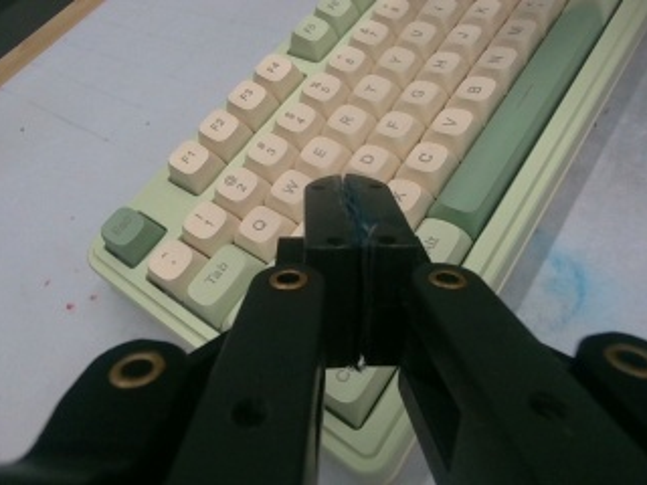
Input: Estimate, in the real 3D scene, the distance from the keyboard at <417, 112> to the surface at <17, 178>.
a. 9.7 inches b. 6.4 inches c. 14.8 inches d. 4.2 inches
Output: a
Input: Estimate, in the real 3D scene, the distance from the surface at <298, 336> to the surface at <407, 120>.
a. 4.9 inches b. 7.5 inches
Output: a
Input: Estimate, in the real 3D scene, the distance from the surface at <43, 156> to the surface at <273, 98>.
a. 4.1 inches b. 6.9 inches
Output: b
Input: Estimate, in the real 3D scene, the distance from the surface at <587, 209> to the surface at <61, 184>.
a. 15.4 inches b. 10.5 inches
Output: b
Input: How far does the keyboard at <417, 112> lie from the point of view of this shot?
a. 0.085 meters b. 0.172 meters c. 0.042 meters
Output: b
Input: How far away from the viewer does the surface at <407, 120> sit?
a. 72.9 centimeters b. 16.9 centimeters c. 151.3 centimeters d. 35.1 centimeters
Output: b
